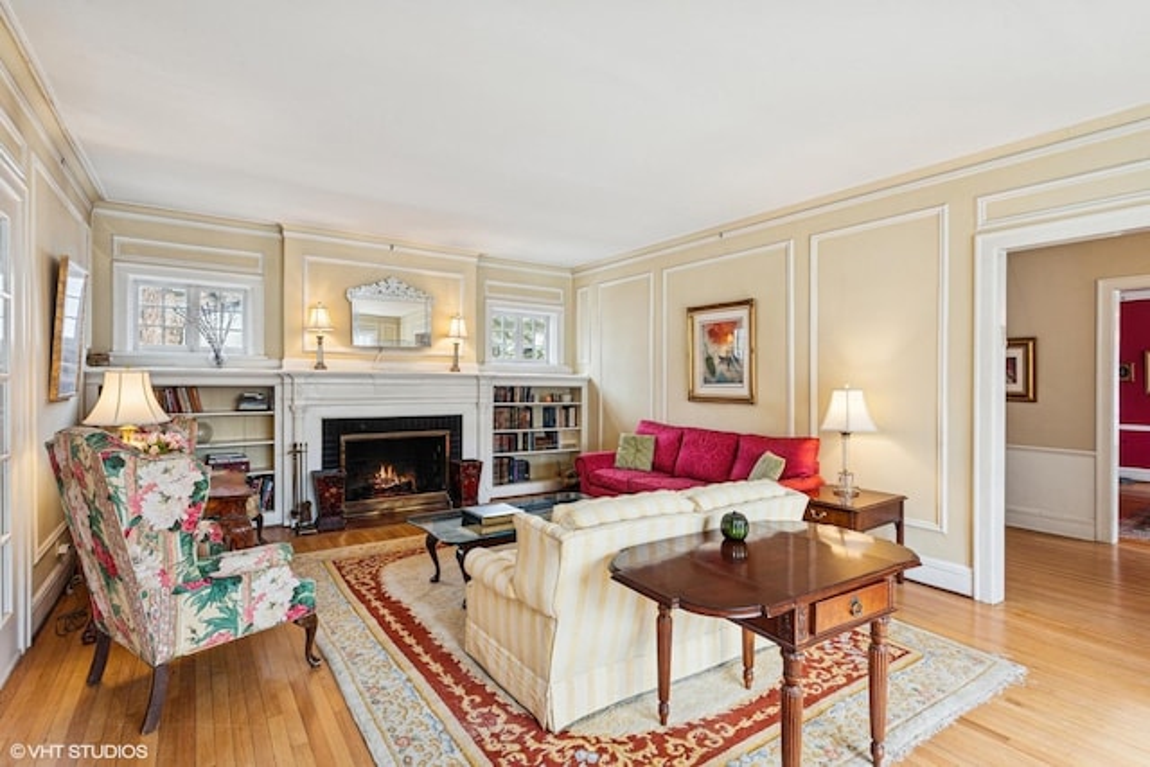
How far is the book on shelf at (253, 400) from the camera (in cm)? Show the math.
Edge pixels: (235, 401), (270, 401)
Actual size ~ 31.1 cm
Size in the image = 270 - 235 = 35 px
Focal length ~ 590 px
Distance = focal length * actual size / size in the image = 590 * 31.1 / 35 = 524.3 cm
